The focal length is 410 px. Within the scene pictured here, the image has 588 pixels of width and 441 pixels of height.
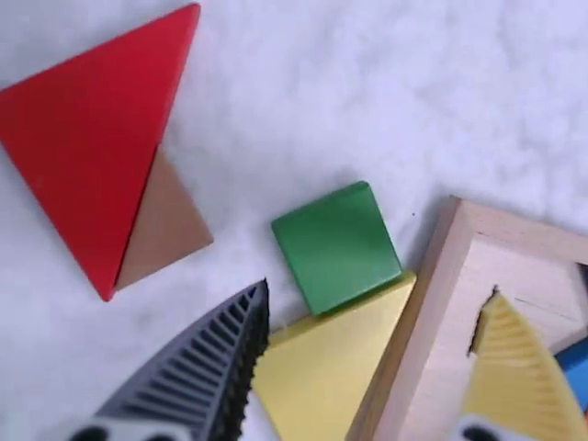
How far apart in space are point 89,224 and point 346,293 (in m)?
0.084

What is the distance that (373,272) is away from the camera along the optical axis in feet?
0.462

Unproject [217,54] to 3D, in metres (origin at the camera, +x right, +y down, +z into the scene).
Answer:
(-0.024, -0.052, 0.129)

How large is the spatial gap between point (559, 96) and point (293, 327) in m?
0.126

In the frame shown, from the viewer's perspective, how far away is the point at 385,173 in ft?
0.472

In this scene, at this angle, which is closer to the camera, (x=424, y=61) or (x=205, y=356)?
(x=205, y=356)

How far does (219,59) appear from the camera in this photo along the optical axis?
0.130 meters

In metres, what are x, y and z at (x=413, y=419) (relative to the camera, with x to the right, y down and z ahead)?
(0.047, 0.077, 0.162)

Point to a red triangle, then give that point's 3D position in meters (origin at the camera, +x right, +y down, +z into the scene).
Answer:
(93, 138), at (-0.057, -0.024, 0.119)

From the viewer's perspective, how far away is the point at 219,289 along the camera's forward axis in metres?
0.143

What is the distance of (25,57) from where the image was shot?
12.2 cm

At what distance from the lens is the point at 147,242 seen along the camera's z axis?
0.419ft

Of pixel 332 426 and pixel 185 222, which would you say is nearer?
pixel 185 222

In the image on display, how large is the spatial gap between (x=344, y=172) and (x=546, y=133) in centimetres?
7.6

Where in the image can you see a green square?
(337, 246)

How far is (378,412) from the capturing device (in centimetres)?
15.4

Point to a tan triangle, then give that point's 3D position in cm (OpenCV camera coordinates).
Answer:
[166, 225], at (-3.9, 0.1, 12.8)

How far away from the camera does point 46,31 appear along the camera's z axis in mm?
122

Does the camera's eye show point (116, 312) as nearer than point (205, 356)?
No

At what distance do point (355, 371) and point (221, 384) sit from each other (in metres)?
0.075
